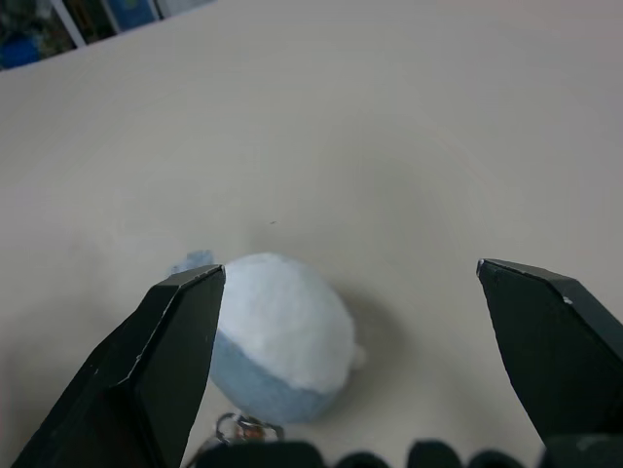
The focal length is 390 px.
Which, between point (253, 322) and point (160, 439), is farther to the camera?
point (253, 322)

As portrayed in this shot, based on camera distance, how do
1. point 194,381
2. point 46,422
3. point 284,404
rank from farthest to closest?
1. point 284,404
2. point 194,381
3. point 46,422

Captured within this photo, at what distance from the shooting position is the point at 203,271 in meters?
0.096

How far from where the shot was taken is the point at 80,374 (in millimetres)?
61

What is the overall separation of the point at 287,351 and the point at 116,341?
0.099 metres

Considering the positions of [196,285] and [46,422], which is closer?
[46,422]

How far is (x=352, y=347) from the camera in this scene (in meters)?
0.173

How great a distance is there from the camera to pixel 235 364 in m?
0.156

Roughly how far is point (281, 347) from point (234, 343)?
1.9cm

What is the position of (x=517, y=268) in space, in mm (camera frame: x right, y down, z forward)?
(49, 8, 90)

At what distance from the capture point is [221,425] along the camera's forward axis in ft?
0.616

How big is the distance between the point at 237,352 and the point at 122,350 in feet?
0.315

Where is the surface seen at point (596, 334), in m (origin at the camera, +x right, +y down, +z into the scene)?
(0.049, 0.017, 0.064)

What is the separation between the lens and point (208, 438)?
0.607ft

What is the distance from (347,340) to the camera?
0.171 metres

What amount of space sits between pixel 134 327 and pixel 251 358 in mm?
92

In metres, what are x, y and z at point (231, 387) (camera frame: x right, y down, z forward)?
(-0.031, 0.064, 0.158)

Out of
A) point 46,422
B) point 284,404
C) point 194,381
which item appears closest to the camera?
point 46,422

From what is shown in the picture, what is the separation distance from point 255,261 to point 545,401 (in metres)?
0.123

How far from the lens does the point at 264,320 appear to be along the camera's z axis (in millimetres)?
159

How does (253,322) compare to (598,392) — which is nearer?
(598,392)

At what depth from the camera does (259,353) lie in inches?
6.04
